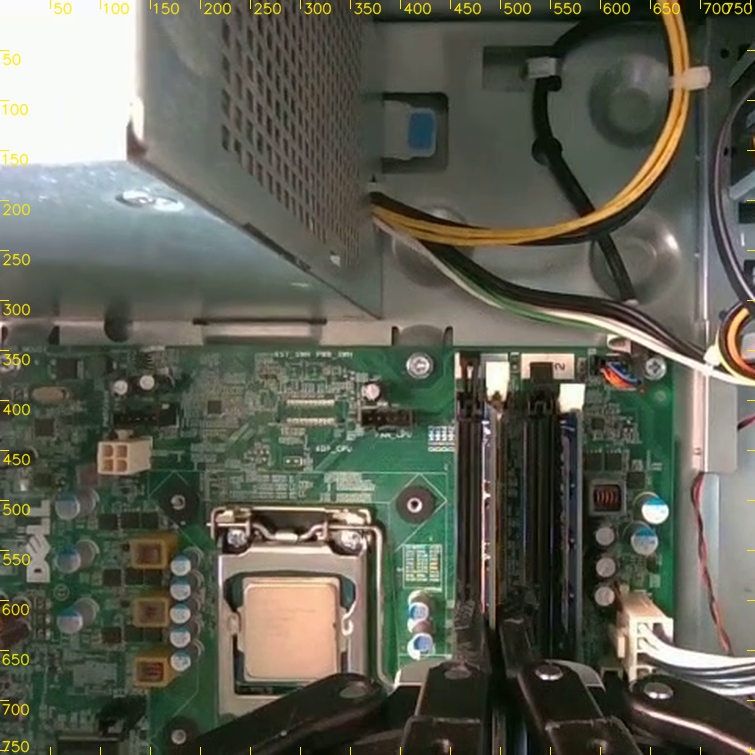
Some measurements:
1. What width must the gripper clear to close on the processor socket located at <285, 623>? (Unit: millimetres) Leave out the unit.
30
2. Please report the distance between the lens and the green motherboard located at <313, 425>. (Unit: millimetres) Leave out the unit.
196
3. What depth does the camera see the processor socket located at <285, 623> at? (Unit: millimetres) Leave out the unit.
191
